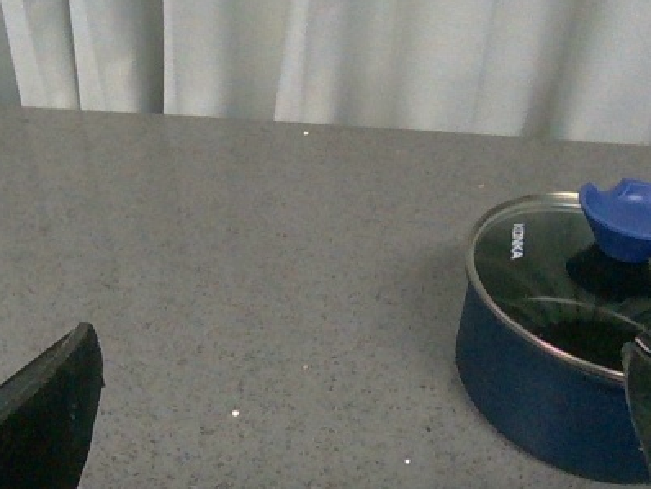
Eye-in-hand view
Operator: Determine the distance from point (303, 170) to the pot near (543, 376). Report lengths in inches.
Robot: ~14.4 inches
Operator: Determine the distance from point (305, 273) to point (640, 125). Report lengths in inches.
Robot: ~17.5 inches
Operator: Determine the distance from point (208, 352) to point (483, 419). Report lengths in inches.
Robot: ~7.0 inches
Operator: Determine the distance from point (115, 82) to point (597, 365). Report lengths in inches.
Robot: ~22.9 inches
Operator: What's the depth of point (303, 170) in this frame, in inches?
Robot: ~25.7 inches
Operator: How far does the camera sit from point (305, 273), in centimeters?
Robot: ~50.8 centimeters
